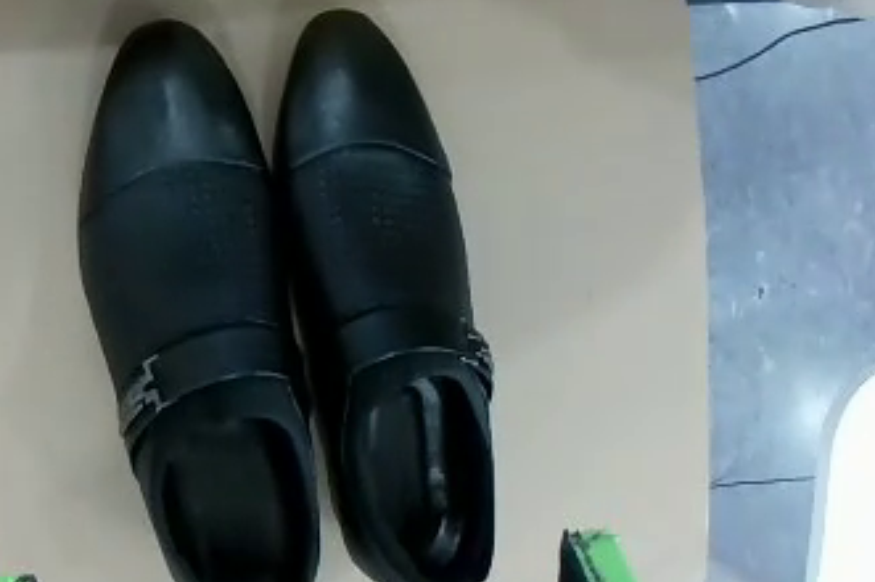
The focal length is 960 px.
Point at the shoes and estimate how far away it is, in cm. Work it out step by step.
Location: (284, 318)
Edges: (106, 355), (465, 277)
Apparent size = √((465 - 106)² + (355 - 277)²) = 367 px
Actual size ≈ 16.2 cm
Depth = focal length × actual size / apparent size = 960 × 16.2 / 367 = 42.4 cm
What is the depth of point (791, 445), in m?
1.64
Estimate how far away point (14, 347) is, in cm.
44.6
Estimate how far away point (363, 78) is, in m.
0.42
